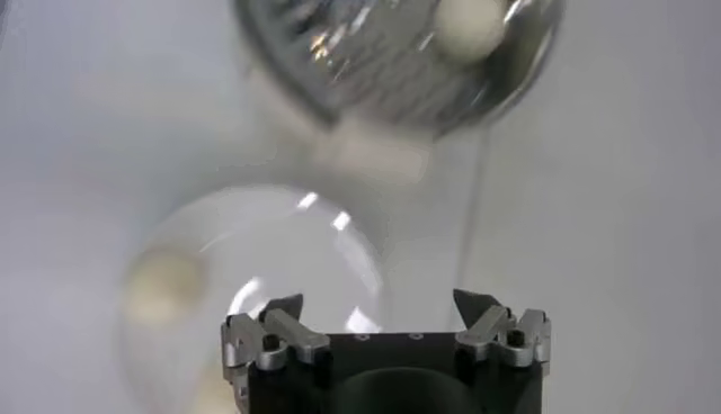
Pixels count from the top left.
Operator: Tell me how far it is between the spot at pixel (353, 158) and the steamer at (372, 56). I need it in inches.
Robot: Looks like 4.6 inches.
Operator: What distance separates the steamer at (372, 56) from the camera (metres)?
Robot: About 0.349 metres.
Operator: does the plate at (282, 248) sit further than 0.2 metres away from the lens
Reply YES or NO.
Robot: YES.
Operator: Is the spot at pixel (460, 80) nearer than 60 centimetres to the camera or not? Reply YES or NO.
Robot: YES.
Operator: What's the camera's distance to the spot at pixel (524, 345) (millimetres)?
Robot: It's 149 millimetres away.
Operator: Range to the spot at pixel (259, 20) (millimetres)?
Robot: That's 305 millimetres.
